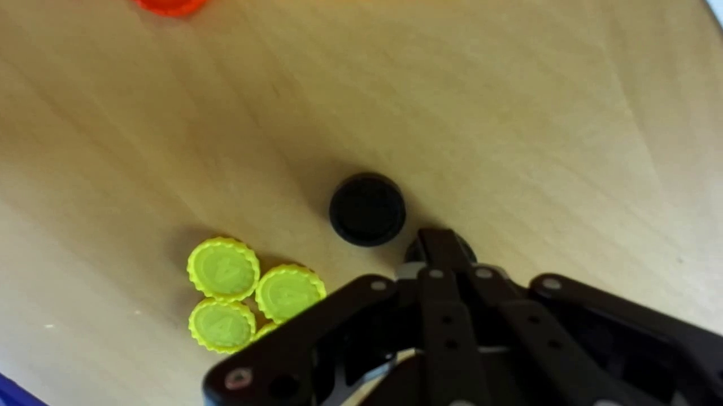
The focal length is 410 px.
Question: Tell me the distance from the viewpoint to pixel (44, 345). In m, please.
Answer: 0.216 m

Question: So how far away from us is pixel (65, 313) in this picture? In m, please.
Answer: 0.206 m

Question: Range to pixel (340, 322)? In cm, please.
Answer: 10.3 cm

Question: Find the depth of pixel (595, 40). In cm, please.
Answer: 14.1 cm

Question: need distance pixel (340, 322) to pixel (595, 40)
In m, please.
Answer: 0.126 m

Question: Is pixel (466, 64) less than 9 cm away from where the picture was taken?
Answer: No

